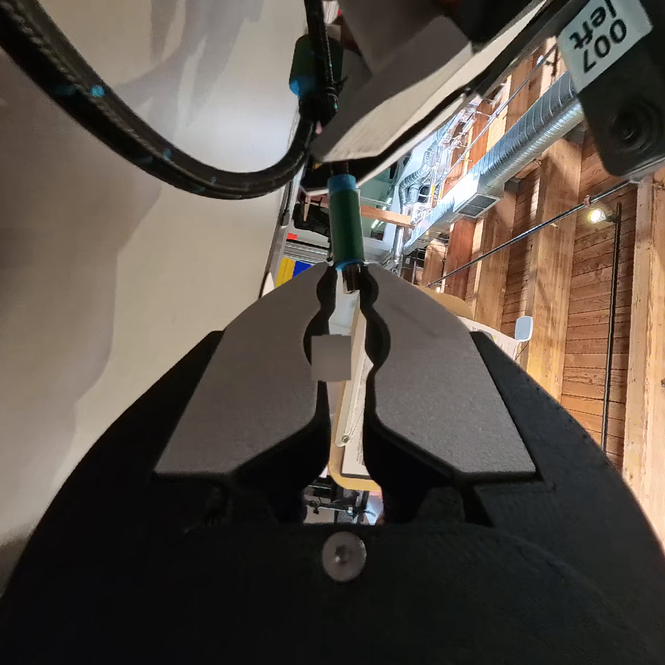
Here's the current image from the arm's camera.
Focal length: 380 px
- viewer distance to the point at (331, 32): 16 cm
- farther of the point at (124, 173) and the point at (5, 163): the point at (124, 173)
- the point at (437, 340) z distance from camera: 9 cm
